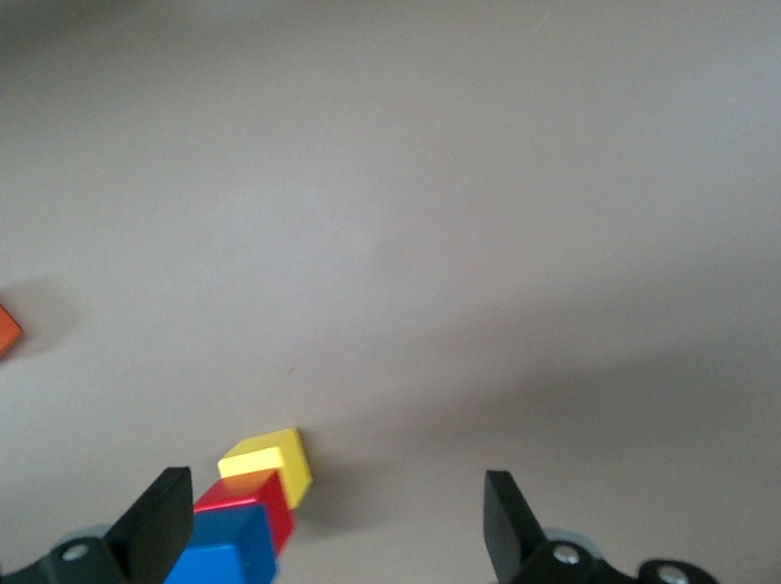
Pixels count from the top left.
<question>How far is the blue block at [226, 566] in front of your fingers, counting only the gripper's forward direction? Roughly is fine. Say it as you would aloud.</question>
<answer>ninety-eight millimetres</answer>
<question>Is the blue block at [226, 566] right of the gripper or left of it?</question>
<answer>left</answer>
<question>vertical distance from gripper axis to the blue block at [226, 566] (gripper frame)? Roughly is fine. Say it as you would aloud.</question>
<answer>down by ninety-eight millimetres</answer>
